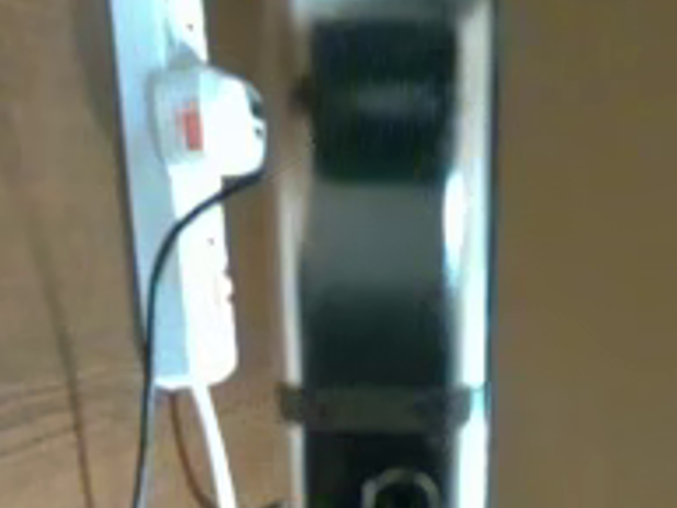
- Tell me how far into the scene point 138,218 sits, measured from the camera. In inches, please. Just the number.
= 22.3
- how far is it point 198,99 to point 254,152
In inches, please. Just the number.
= 1.7
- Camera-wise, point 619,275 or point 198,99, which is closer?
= point 198,99
